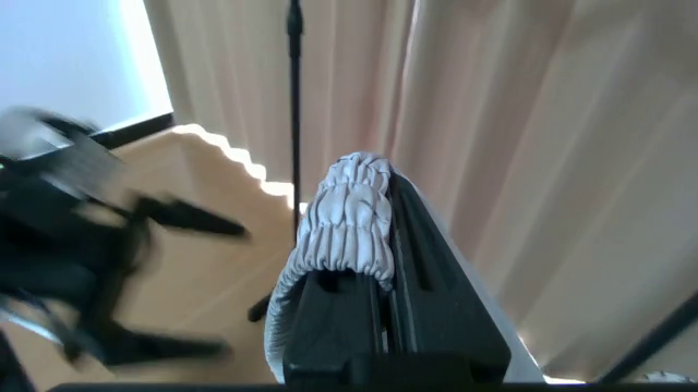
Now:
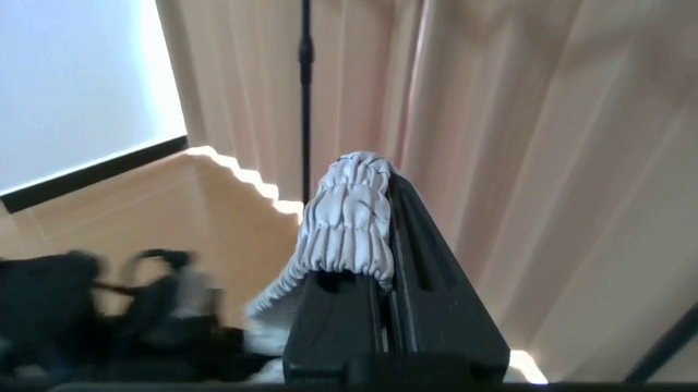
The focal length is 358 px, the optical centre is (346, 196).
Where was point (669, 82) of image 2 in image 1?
[676, 59]
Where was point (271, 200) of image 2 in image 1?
[259, 181]
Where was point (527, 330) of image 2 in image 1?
[517, 311]
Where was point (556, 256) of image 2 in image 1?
[550, 239]
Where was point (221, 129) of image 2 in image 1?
[209, 106]
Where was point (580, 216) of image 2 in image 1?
[576, 198]
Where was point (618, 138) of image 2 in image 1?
[620, 119]
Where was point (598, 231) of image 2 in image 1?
[593, 214]
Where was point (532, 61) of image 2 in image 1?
[534, 36]
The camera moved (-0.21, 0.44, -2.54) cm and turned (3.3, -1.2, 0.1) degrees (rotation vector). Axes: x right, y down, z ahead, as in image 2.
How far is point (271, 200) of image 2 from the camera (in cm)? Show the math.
In image 1: (259, 181)
Lens distortion: small
With the camera's turn undone = (259, 181) rotated by (-3.3, 1.2, -0.1) degrees = (267, 202)
Disparity in x = 267 - 271 = -4 px, too small to triangulate
Estimated depth ≈ 138.2 cm
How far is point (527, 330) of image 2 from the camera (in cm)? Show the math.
In image 1: (517, 311)
Lens distortion: small
With the camera's turn undone = (517, 311) rotated by (-3.3, 1.2, -0.1) degrees = (530, 335)
Disparity in y = 335 - 330 = 5 px, too small to triangulate
Estimated depth ≈ 93.7 cm
